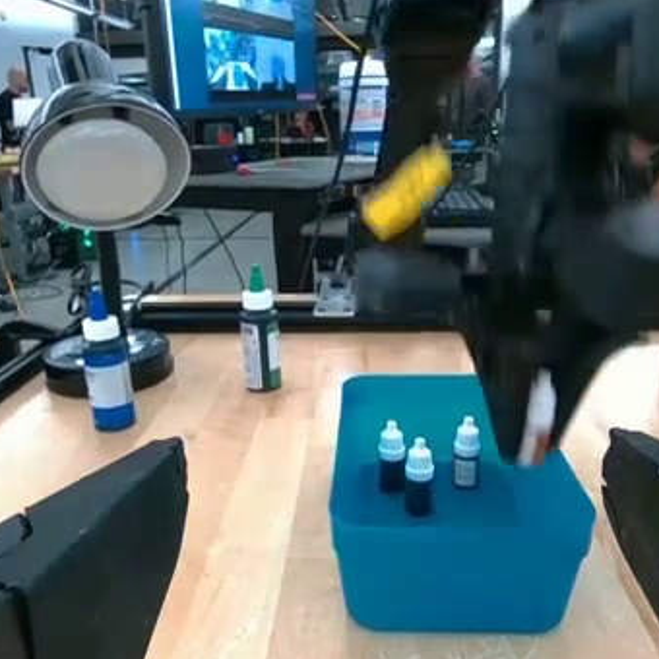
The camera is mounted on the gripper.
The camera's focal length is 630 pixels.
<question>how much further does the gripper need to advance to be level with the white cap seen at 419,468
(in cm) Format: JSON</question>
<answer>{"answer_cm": 23.7}</answer>
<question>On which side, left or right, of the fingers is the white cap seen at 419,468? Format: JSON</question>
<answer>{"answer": "right"}</answer>
